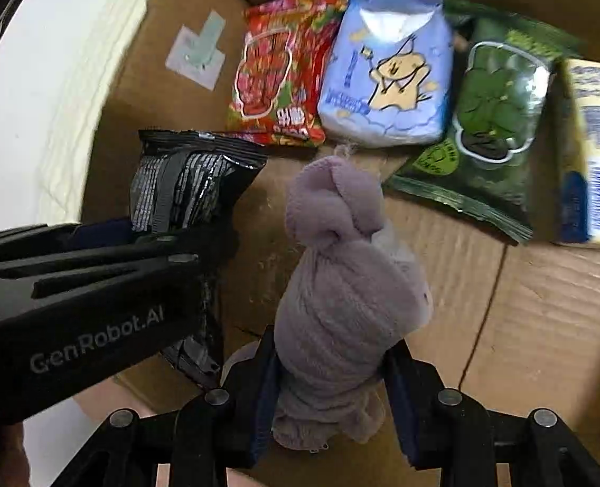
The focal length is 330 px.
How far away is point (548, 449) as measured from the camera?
4.8 centimetres

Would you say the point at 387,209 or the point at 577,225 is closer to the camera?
the point at 577,225

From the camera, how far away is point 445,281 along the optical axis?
16.6cm

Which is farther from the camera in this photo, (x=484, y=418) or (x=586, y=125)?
(x=586, y=125)

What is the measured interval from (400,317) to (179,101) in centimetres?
17.5

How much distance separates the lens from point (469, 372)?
0.158m

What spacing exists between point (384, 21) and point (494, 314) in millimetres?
176

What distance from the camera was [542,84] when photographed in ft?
0.338

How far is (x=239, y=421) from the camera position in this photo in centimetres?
7.5

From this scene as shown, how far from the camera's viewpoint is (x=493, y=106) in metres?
0.116

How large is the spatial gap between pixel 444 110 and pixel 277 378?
0.140 meters

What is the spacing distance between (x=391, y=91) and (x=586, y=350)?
7.32 inches

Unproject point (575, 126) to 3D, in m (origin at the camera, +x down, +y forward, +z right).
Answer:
(-0.056, 0.101, 0.124)

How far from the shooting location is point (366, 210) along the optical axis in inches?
3.85

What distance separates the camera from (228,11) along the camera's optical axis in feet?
0.580

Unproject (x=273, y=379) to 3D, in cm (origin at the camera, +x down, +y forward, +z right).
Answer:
(4.4, 10.0, -0.9)

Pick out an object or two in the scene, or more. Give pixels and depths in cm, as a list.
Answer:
- knotted purple sock (344,283): 9.5 cm
